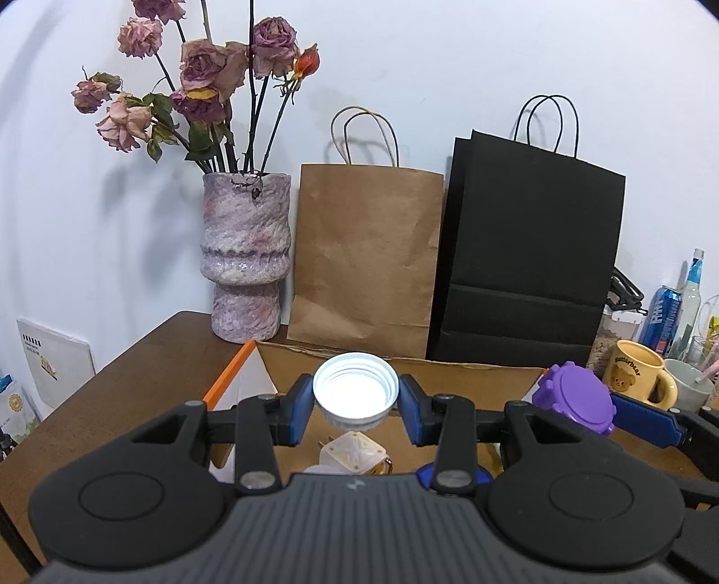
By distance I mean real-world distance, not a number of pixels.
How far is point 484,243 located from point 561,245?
116 mm

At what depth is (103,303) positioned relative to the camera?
0.608 meters

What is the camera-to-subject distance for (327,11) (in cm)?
40.1

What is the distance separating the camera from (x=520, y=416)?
0.290 ft

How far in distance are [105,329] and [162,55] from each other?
61.7 cm

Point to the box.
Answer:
[405,369]

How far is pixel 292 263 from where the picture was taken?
0.527 metres

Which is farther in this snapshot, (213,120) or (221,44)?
(221,44)

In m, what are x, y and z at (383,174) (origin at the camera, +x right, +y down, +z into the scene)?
(0.036, -0.173, 0.441)

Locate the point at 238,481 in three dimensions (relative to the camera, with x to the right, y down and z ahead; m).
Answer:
(-0.024, 0.037, 0.059)

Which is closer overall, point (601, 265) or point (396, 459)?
point (396, 459)

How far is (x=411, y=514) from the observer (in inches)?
1.96

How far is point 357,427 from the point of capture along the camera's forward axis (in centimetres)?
14.2

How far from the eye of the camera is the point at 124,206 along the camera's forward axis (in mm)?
535

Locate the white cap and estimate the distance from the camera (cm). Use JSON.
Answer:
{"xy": [356, 395], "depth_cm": 14.6}

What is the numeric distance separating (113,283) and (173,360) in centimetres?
35.7

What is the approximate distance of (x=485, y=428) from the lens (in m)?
0.098

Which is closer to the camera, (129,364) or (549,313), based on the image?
(129,364)

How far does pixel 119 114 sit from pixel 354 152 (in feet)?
1.131
